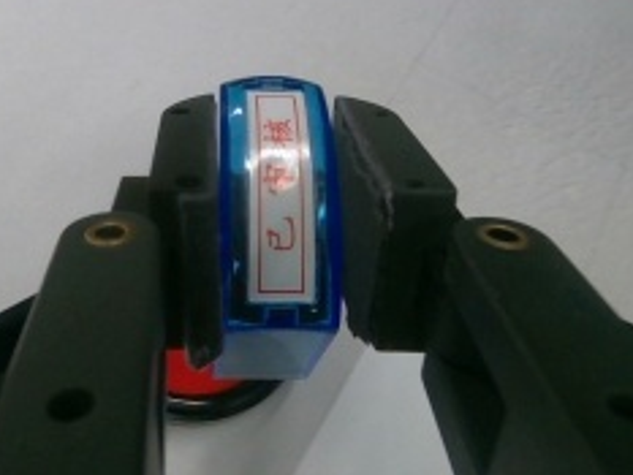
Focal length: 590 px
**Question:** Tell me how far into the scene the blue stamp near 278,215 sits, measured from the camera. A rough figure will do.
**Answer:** Approx. 9 cm

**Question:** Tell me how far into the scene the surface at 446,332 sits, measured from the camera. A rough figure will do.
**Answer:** Approx. 9 cm

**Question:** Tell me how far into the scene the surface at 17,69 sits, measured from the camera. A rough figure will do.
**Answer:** Approx. 21 cm

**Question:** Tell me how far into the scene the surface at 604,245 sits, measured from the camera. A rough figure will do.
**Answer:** Approx. 23 cm

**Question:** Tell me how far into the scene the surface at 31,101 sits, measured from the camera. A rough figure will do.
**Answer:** Approx. 21 cm

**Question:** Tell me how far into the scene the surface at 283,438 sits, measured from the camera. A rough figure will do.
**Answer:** Approx. 18 cm

